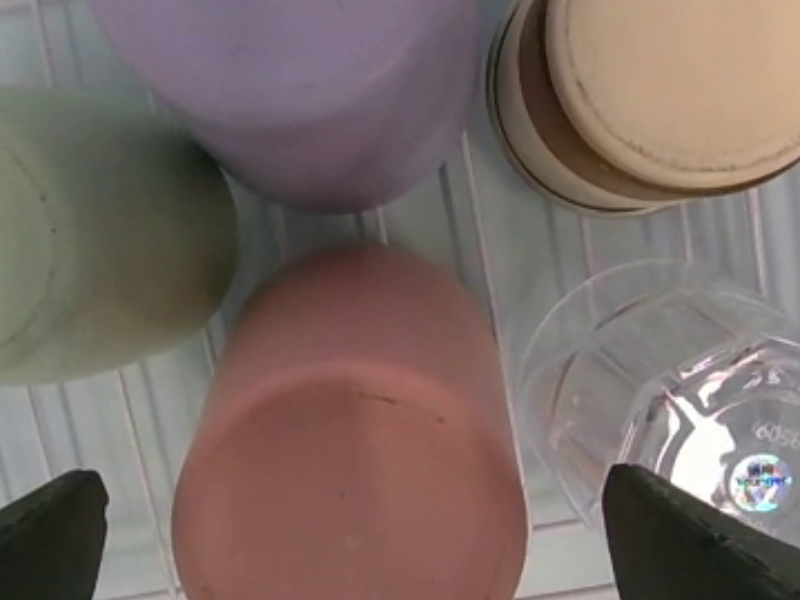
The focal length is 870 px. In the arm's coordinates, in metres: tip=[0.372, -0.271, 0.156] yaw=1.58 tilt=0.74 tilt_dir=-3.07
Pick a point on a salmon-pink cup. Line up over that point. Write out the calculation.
Salmon-pink cup: at (350, 514)
Spot straight below the gripper: (351, 485)
Gap right in the image ≈ 0.001 m
Gap up in the image ≈ -0.004 m
Image right, in the arm's axes = (cos(yaw), sin(yaw)) = (cos(1.58), sin(1.58)) = (-0.009, 1.000)
Image up, in the arm's axes = (-sin(yaw), cos(yaw)) = (-1.000, -0.009)
Move = gap right * image right + gap up * image up = 0.001 * (-0.009, 1.000) + (-0.004) * (-1.000, -0.009) = (0.004, 0.001) m
Target = tip + move = (0.372, -0.271) + (0.004, 0.001) = (0.376, -0.270) m
Length of the move = sqrt(0.004^2 + 0.001^2) = 0.004 m
Already lined up (within 0.02 m)? 0.004 < 0.02, so yes
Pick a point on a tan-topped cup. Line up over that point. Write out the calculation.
Tan-topped cup: at (689, 45)
Spot straight below the gripper: (351, 485)
Gap right in the image ≈ 0.065 m
Gap up in the image ≈ 0.079 m
Image right, in the arm's axes = (cos(yaw), sin(yaw)) = (cos(1.58), sin(1.58)) = (-0.009, 1.000)
Image up, in the arm's axes = (-sin(yaw), cos(yaw)) = (-1.000, -0.009)
Move = gap right * image right + gap up * image up = 0.065 * (-0.009, 1.000) + 0.079 * (-1.000, -0.009) = (-0.080, 0.064) m
Target = tip + move = (0.372, -0.271) + (-0.080, 0.064) = (0.292, -0.207) m
Length of the move = sqrt((-0.080)^2 + 0.064^2) = 0.102 m
Already lined up (within 0.02 m)? 0.102 >= 0.02, so no
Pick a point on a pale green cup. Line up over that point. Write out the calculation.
Pale green cup: at (10, 235)
Spot straight below the gripper: (351, 485)
Gap right in the image ≈ -0.064 m
Gap up in the image ≈ 0.043 m
Image right, in the arm's axes = (cos(yaw), sin(yaw)) = (cos(1.58), sin(1.58)) = (-0.009, 1.000)
Image up, in the arm's axes = (-sin(yaw), cos(yaw)) = (-1.000, -0.009)
Move = gap right * image right + gap up * image up = -0.064 * (-0.009, 1.000) + 0.043 * (-1.000, -0.009) = (-0.042, -0.064) m
Target = tip + move = (0.372, -0.271) + (-0.042, -0.064) = (0.330, -0.335) m
Length of the move = sqrt((-0.042)^2 + (-0.064)^2) = 0.077 m
Already lined up (within 0.02 m)? 0.077 >= 0.02, so no
